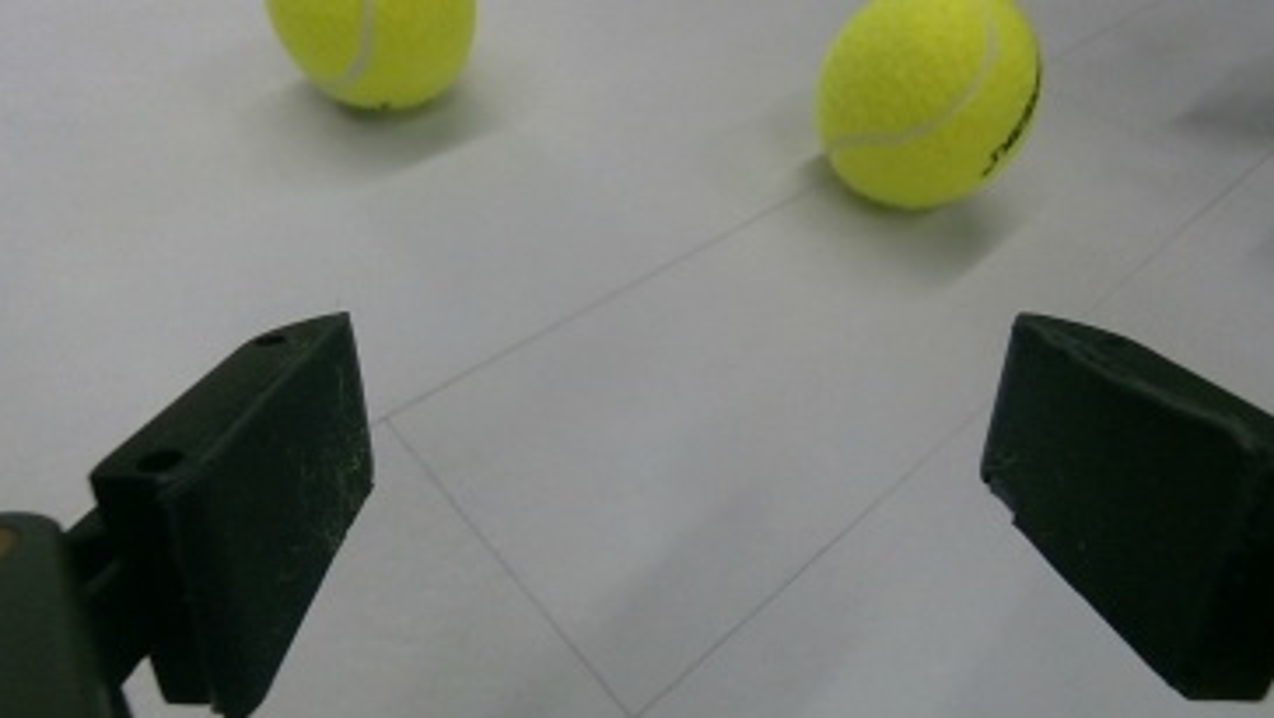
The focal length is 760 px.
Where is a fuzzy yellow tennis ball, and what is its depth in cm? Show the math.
Location: (932, 75)
Endpoints: (820, 105), (1034, 105)
Size in the image = 1034 - 820 = 214 px
True size ≈ 5.9 cm
Depth = focal length × true size / size in the image = 760 × 5.9 / 214 = 21.0 cm
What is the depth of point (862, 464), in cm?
18.1
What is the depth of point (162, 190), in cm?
22.0
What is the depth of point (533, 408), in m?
0.179
